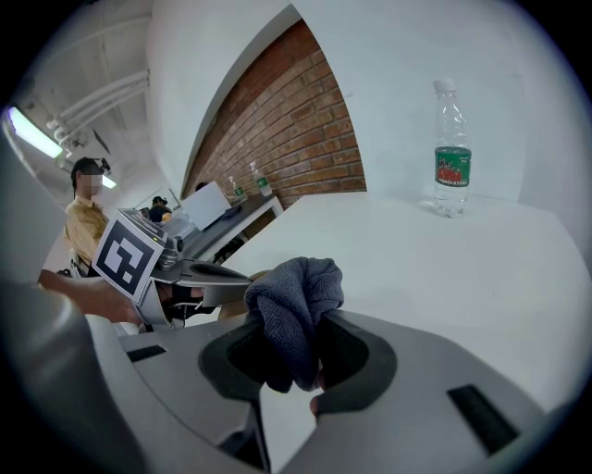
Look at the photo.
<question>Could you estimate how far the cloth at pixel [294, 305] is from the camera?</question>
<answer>About 8.3 cm from the camera.</answer>
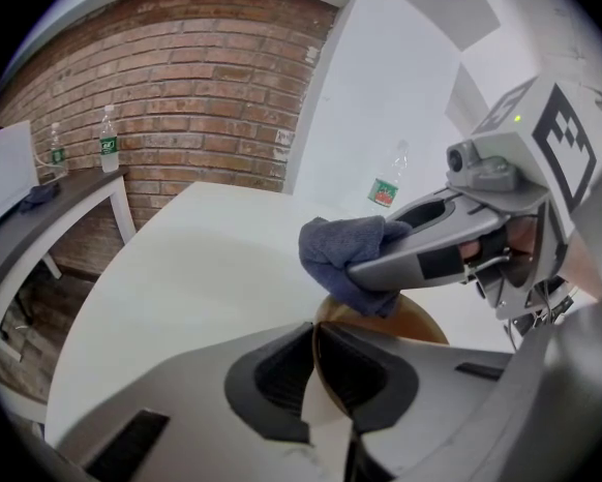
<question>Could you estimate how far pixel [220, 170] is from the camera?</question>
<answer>About 48.8 cm from the camera.</answer>
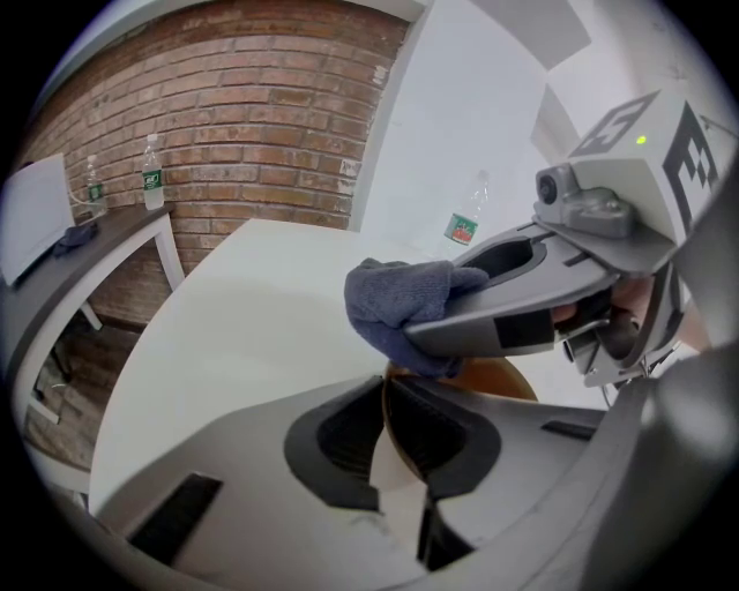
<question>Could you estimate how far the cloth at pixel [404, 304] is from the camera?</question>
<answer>About 7.8 cm from the camera.</answer>
